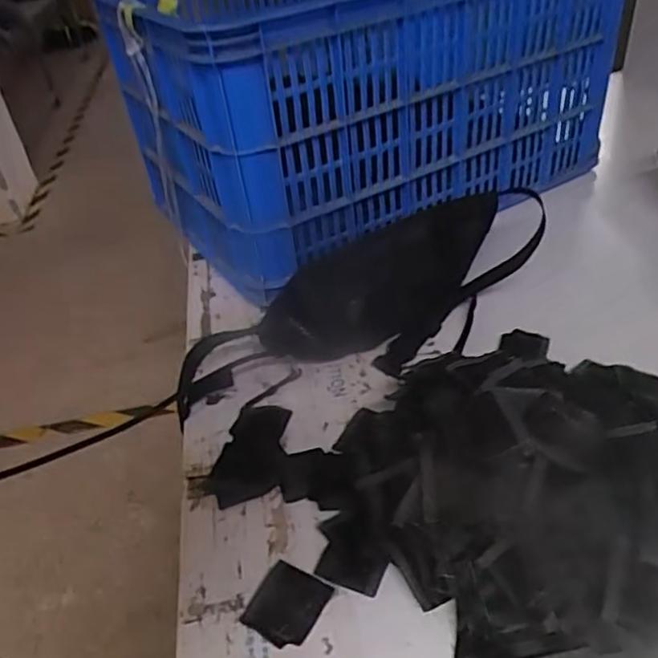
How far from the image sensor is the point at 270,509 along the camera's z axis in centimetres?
51.2

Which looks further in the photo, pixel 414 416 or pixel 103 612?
pixel 103 612

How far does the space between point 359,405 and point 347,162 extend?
282 mm

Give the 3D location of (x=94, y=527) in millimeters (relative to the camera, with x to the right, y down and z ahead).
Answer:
(-565, 478, 1487)

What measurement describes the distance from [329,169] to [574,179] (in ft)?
1.428

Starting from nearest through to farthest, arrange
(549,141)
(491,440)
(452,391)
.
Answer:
(491,440) < (452,391) < (549,141)

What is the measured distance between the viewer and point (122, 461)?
1.608 m

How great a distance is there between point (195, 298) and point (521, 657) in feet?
1.893

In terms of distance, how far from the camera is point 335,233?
747 millimetres

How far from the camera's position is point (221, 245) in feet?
2.633

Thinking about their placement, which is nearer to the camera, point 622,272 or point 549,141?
point 622,272

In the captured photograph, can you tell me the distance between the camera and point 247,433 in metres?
0.581

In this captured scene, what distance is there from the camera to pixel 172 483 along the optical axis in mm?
1546

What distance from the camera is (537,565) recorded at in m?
0.376

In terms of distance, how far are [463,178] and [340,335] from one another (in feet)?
1.029

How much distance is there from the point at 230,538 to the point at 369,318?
0.257 metres

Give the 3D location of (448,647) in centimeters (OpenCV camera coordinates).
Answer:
(7.9, 20.9, 40.5)

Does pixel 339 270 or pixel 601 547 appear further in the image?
pixel 339 270

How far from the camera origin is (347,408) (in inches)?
23.40

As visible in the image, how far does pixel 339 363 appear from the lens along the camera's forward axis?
0.648 metres

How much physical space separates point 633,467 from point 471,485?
10.3 cm

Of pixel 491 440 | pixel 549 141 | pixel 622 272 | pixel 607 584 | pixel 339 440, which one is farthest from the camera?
pixel 549 141

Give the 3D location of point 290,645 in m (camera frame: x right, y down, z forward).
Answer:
(-0.026, 0.215, 0.420)
